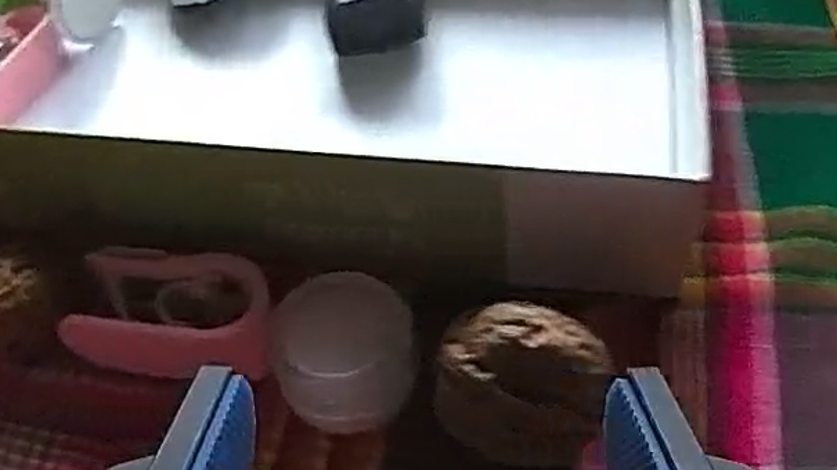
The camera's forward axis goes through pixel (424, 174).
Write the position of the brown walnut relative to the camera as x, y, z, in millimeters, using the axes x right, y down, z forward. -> -87, 26, 161
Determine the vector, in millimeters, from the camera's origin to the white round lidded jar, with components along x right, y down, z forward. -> -13, 32, 153
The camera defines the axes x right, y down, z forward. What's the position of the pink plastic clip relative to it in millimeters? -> -121, -28, 226
